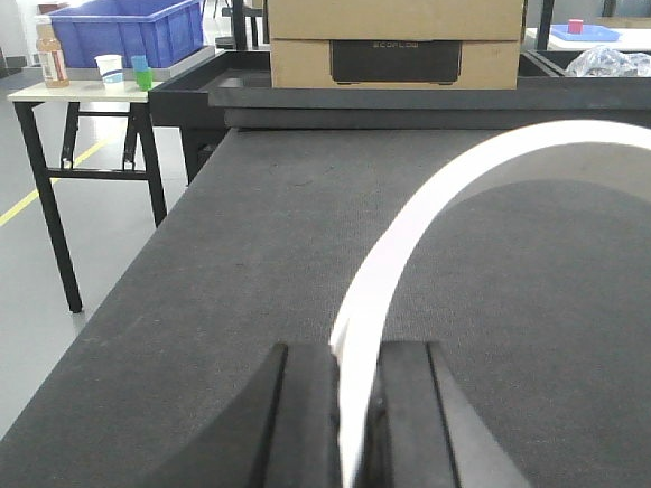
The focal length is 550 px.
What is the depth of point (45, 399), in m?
0.443
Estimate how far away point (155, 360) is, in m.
0.481
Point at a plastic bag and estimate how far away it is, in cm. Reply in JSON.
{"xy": [611, 62], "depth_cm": 172.8}
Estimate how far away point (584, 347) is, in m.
0.489
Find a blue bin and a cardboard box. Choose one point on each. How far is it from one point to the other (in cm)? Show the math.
Blue bin: at (124, 28), depth: about 157.9 cm
Cardboard box: at (394, 35), depth: about 101.2 cm
Difference in the image plane: about 74.1 cm
Depth difference = 157.9 - 101.2 = 56.7 cm
Total distance = sqrt(difference in the image plane^2 + depth difference^2) = sqrt(74.1^2 + 56.7^2) = 93.3 cm
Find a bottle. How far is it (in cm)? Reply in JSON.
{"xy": [50, 56], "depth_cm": 151.6}
